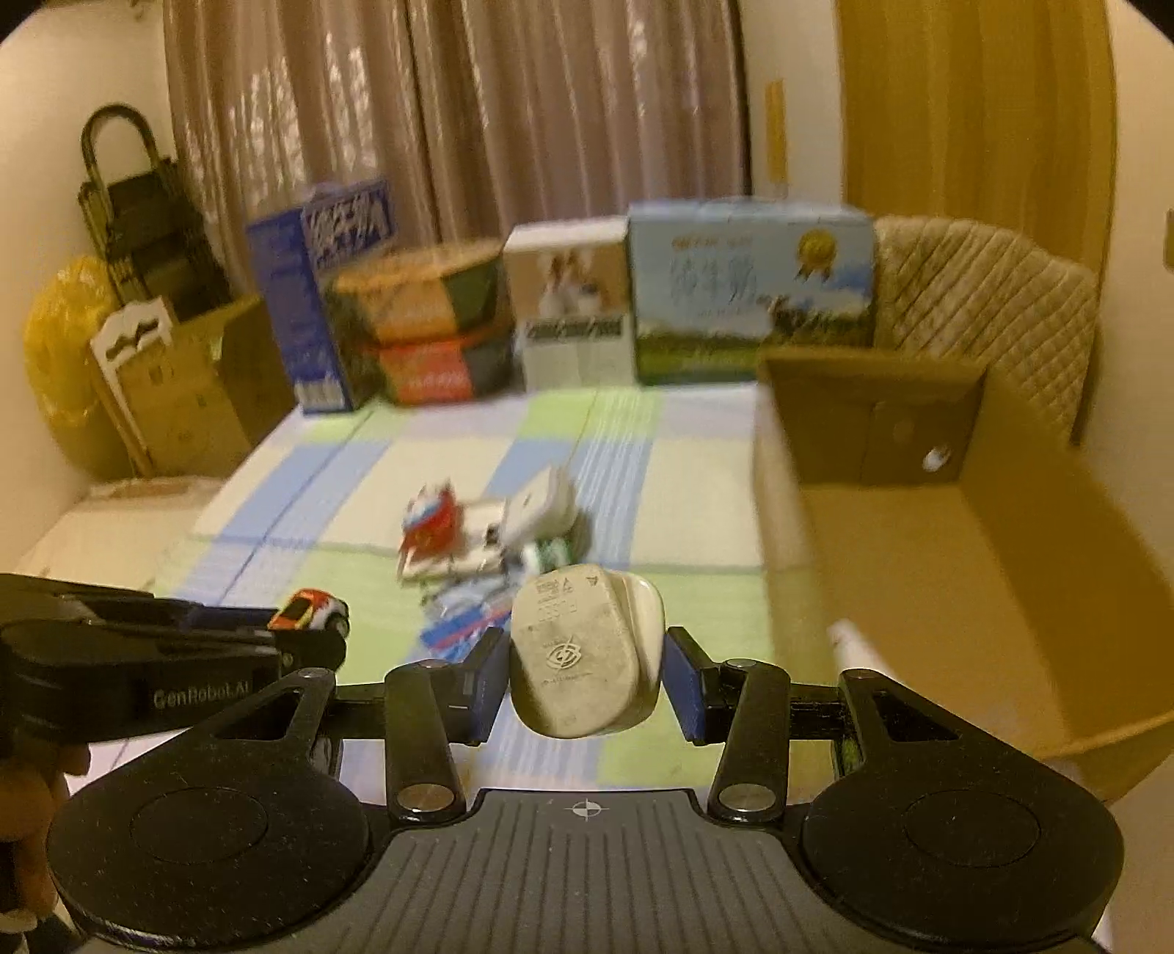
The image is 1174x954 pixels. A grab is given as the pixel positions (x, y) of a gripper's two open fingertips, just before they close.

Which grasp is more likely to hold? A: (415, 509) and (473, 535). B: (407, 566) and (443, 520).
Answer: A

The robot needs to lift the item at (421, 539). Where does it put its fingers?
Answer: [[405, 559], [466, 496]]

